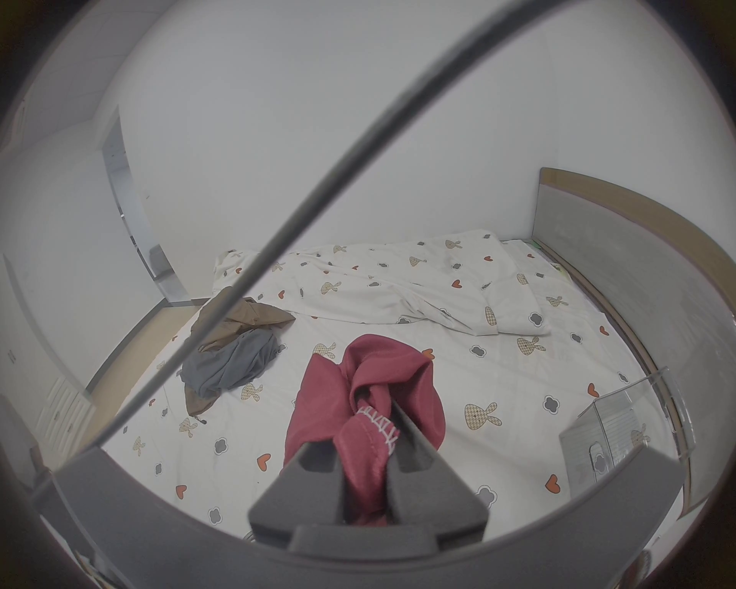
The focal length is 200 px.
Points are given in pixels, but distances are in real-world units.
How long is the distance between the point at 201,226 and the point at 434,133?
162.5 cm

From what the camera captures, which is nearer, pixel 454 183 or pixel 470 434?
pixel 470 434

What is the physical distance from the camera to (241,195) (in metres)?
1.015

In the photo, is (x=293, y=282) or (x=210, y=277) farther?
(x=210, y=277)

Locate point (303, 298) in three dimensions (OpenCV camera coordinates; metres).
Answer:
(-0.271, 0.015, 0.820)

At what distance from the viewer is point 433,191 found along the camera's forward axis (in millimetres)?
908

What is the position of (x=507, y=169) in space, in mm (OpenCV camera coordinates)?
(716, -637, 779)

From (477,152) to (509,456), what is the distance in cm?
115.2

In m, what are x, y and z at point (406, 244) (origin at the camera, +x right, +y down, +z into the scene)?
(0.196, -0.248, 0.964)

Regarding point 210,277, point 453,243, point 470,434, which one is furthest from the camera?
point 210,277

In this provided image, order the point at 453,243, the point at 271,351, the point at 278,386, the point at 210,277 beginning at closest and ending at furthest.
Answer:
the point at 278,386 → the point at 271,351 → the point at 453,243 → the point at 210,277

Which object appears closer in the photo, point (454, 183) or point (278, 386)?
point (278, 386)

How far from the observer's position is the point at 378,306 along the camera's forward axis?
66.4 cm

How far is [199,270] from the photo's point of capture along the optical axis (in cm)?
143.0

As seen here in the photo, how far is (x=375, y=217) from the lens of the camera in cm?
102.6

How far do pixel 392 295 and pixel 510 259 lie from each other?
19.64 inches

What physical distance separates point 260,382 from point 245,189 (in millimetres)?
1090

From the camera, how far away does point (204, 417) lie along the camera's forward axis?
0.433 meters

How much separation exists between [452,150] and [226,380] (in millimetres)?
1291

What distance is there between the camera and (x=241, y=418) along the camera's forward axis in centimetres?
43.4

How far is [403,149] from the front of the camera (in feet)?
2.671

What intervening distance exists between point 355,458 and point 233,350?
626mm

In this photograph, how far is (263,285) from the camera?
0.947 m
